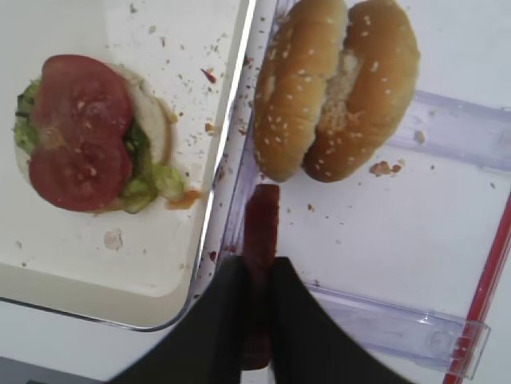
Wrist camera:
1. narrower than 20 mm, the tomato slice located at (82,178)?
no
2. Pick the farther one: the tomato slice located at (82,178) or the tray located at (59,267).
the tray
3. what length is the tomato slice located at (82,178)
about 58 mm
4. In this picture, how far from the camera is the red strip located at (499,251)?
about 248 mm
